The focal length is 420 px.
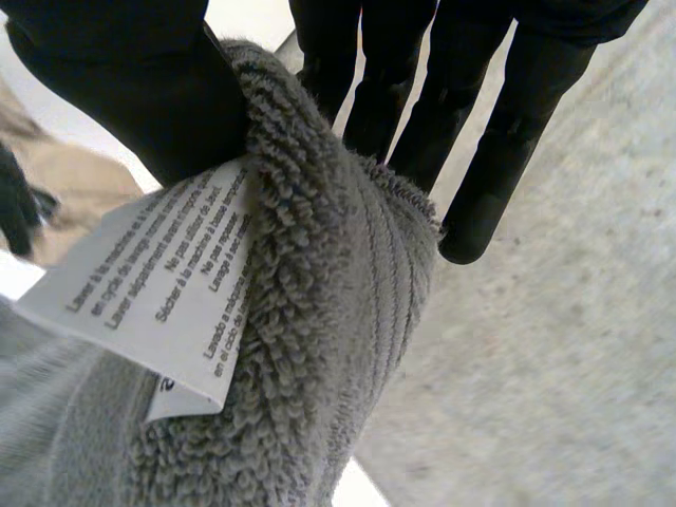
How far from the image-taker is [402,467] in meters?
0.632

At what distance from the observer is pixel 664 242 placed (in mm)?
563

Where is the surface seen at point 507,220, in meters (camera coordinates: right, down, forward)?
(0.272, -0.047, 0.651)

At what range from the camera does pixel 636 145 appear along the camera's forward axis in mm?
602

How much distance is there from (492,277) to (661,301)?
215 mm

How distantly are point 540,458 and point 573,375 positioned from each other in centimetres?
12.3

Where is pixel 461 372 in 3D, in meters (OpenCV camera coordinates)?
(0.192, 0.185, 0.629)

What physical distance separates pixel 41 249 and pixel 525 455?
671 mm

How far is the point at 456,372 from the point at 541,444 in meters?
0.143

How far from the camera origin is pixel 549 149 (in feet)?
2.126

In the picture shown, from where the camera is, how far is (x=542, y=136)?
0.657m

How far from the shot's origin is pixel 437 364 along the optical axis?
0.645 meters

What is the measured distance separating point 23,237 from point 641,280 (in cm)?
77.8

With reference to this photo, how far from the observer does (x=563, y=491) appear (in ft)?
1.796

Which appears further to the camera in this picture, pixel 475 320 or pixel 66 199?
pixel 475 320

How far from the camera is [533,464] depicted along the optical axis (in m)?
0.567

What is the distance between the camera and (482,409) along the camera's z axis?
607 mm

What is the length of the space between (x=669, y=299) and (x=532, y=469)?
0.960 feet

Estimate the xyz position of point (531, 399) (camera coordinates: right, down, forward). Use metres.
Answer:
(0.279, 0.212, 0.585)

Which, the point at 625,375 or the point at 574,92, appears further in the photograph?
the point at 574,92
